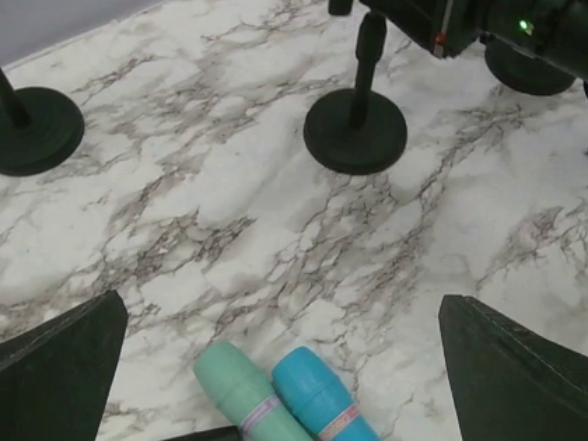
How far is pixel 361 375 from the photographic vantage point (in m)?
0.455

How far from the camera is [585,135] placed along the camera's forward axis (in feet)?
1.948

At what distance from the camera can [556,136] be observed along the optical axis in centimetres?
59.3

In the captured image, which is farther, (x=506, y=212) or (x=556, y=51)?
(x=506, y=212)

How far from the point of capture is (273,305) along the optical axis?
19.17 inches

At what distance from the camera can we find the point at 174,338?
0.471m

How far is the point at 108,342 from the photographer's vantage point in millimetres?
139

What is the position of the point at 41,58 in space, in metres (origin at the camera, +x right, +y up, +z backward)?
(-0.291, 0.186, -0.642)

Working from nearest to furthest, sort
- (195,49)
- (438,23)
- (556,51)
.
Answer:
(556,51) < (438,23) < (195,49)

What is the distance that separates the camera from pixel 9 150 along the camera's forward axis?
555 millimetres

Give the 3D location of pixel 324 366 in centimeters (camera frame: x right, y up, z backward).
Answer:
(2.4, -11.4, -42.3)

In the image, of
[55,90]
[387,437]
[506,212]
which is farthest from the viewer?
[55,90]

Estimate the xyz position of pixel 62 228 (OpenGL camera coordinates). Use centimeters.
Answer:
(-22.0, -0.8, -52.6)

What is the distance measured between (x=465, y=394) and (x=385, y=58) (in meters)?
0.577

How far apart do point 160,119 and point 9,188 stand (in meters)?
0.165

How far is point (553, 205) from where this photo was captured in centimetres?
54.6

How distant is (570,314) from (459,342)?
1.370 feet

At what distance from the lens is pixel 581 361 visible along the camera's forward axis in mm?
92

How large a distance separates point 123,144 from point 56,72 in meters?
0.138

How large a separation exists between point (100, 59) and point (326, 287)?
38.2 centimetres

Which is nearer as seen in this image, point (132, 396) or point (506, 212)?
point (132, 396)

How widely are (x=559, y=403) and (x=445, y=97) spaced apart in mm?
580
